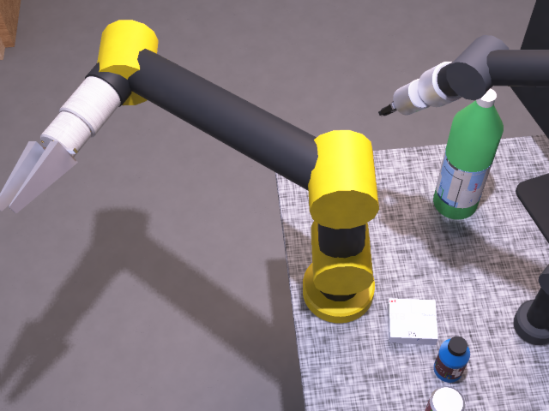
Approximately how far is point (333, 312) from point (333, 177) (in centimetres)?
36.4

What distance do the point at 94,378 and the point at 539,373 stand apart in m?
1.220

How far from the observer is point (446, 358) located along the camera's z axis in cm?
124.8

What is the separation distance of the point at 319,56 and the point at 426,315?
5.147ft

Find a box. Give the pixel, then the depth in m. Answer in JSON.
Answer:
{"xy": [412, 321], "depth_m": 1.342}

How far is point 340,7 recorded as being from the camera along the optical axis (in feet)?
9.445

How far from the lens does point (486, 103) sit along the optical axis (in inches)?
49.48

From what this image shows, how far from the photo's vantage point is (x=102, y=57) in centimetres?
127.4

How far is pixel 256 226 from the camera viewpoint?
91.57 inches

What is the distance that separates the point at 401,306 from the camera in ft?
4.461

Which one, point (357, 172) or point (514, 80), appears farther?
point (357, 172)

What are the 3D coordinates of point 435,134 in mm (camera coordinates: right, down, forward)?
(533, -237, 2515)

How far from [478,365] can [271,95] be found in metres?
1.513

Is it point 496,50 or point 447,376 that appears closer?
point 496,50

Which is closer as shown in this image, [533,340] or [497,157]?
[533,340]

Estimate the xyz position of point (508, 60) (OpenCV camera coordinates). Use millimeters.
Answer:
(286, -178, 928)

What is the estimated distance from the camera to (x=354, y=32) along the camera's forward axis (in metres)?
2.797

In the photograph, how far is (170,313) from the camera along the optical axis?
85.24 inches
